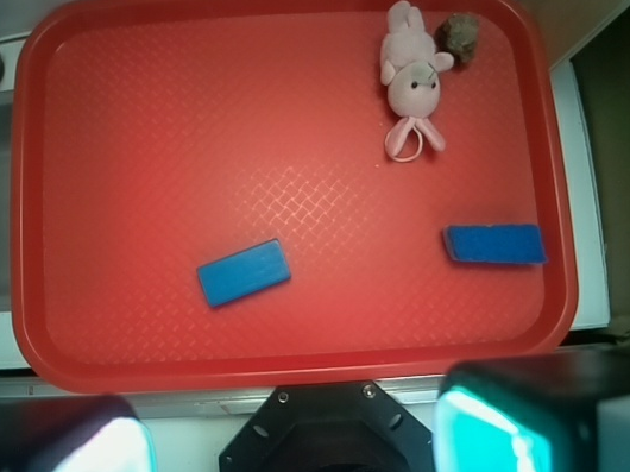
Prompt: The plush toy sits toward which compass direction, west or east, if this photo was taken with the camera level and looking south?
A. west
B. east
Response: A. west

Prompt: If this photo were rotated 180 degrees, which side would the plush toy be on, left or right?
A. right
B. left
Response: B. left

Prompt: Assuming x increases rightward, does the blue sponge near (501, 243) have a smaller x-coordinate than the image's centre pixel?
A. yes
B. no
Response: B. no

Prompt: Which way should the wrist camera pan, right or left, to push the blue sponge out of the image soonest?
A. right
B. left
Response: B. left

